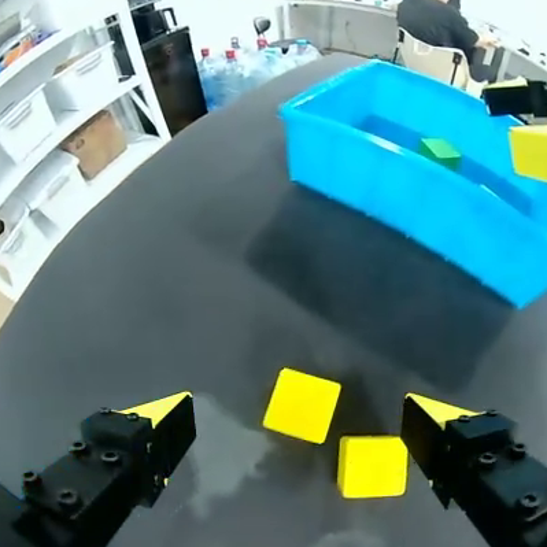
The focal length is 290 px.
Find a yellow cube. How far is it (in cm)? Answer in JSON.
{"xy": [303, 402], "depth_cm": 13.0}
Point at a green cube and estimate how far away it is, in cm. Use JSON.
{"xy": [438, 150], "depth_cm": 20.4}
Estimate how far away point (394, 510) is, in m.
0.126
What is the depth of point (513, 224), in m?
0.131
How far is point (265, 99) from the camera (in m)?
0.321
